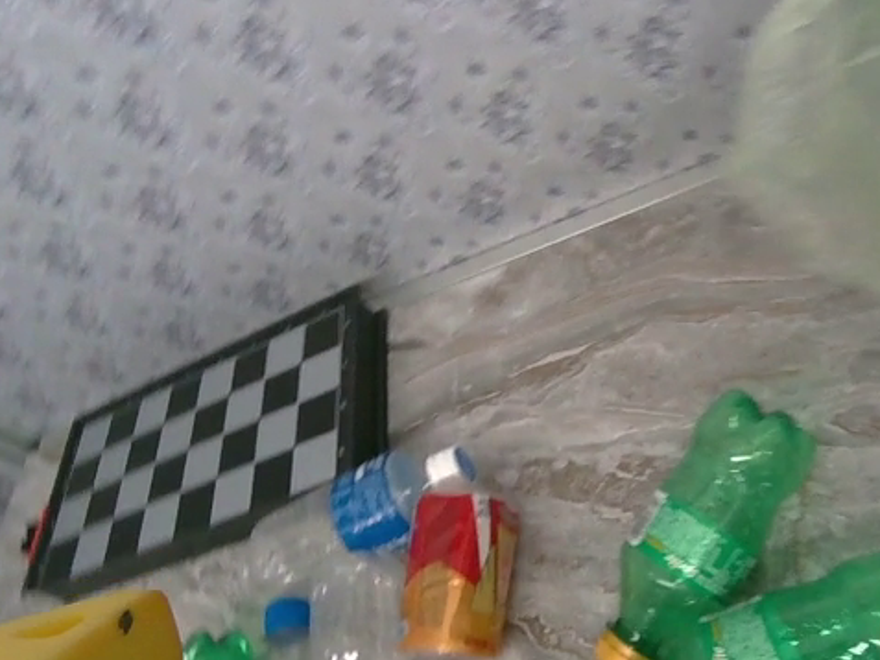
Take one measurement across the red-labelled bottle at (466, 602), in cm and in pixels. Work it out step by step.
True span ~ 5.9 cm
Endpoints: (405, 594), (505, 608)
Apparent span = sqrt((505 - 405)**2 + (608 - 594)**2) = 101 px
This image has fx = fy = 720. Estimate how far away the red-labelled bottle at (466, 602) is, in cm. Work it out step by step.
Depth = focal length * true span / apparent span = 720 * 5.9 / 101 = 42.1 cm
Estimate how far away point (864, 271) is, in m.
0.17
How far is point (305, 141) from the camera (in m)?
0.54
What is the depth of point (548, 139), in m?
0.55
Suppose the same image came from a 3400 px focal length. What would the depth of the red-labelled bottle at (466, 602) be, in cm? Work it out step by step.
Depth = focal length * true span / apparent span = 3400 * 5.9 / 101 = 198.6 cm
